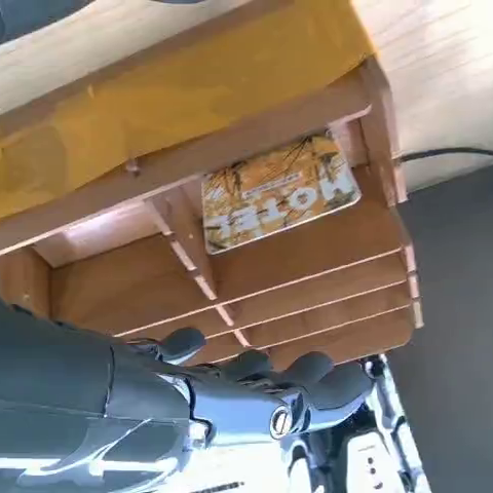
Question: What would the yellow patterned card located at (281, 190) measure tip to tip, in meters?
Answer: 0.056 m

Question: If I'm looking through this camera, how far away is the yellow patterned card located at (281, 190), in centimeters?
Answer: 15.9 cm

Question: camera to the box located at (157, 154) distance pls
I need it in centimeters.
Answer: 18.4 cm

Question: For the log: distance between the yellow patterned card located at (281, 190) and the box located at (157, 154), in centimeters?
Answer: 5.9 cm

